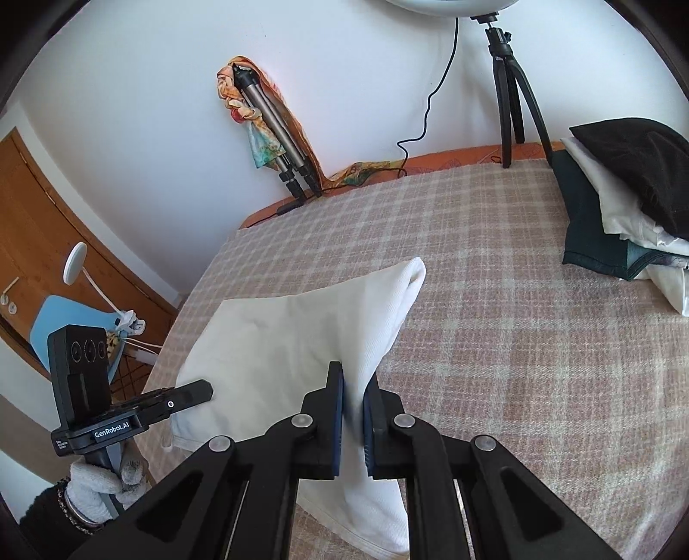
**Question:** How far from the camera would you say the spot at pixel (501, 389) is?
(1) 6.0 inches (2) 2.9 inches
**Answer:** 1

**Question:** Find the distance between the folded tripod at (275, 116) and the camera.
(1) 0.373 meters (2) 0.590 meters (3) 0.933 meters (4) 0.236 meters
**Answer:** 1

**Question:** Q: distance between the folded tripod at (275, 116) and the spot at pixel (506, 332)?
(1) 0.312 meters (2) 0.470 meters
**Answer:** 2

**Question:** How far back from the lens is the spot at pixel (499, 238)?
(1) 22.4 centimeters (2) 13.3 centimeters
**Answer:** 1

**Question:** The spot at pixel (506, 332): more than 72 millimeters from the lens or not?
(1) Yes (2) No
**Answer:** 1

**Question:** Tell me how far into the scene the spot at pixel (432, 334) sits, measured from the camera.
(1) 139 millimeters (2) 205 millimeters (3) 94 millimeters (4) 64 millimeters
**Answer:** 2

